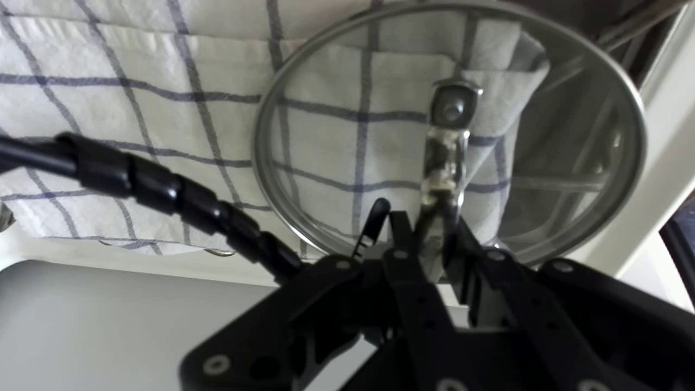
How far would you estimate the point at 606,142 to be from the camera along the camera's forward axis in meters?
0.185

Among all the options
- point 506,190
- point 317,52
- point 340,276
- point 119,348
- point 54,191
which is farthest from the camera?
point 119,348

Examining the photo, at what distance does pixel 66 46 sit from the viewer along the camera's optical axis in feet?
0.561

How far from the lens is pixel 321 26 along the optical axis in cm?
14.6

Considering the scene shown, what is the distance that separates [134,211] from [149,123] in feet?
0.252

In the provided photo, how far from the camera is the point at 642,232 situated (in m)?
0.239

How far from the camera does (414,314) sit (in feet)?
0.301

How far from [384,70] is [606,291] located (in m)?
0.102

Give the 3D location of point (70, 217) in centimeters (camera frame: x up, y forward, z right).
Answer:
(-1.3, 24.7, -17.4)

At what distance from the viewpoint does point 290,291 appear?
107 millimetres

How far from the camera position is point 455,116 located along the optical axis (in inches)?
5.35

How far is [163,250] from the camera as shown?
0.900 feet

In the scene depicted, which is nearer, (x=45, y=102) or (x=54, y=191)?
(x=45, y=102)

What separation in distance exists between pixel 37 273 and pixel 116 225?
213 mm

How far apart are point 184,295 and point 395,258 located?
313 mm

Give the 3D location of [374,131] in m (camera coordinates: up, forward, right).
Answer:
(0.028, 0.170, 0.010)

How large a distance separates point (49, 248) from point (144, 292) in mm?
92

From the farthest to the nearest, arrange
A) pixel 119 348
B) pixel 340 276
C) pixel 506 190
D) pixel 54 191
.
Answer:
1. pixel 119 348
2. pixel 54 191
3. pixel 506 190
4. pixel 340 276

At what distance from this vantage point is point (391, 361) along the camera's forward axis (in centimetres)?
8.5

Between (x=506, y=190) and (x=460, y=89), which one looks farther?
(x=506, y=190)

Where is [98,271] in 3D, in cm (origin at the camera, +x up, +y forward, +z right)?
(-7.3, 38.9, -24.6)

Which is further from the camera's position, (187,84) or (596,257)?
(596,257)

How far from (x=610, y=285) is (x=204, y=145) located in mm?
173
